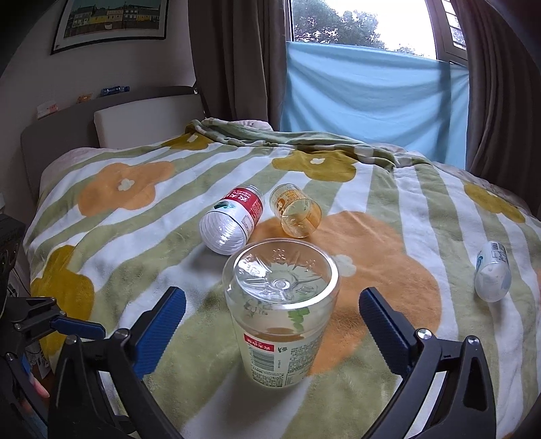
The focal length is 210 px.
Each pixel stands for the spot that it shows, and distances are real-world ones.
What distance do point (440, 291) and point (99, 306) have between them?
411 mm

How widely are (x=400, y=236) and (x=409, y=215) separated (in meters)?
0.085

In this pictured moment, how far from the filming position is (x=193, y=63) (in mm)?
904

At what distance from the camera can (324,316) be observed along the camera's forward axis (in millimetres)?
95

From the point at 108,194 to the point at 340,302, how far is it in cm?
54.5

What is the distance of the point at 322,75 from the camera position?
33.83 inches

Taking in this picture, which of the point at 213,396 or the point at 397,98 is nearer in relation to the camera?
the point at 213,396

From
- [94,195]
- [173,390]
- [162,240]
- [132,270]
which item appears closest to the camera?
[173,390]

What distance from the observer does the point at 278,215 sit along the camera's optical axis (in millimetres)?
291

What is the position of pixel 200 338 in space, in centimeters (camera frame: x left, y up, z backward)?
(6.5, -9.9, -16.7)

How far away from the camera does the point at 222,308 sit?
198 millimetres

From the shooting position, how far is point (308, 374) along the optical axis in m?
0.136

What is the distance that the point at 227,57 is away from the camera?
0.821 meters

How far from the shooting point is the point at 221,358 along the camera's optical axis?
0.496 feet

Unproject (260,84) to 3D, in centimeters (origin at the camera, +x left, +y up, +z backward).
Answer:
(5.2, 72.9, -84.5)

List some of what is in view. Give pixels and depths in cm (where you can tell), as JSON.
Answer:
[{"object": "blanket", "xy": [162, 270], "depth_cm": 23.1}, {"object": "blue sheet", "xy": [372, 94], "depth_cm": 79.9}, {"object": "small white bottle", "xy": [492, 276]}, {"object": "orange cup", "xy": [295, 211], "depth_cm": 28.2}, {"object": "red-labelled cup", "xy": [234, 220], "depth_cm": 23.8}]

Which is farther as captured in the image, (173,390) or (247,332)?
(173,390)

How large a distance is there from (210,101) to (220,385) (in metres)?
1.288
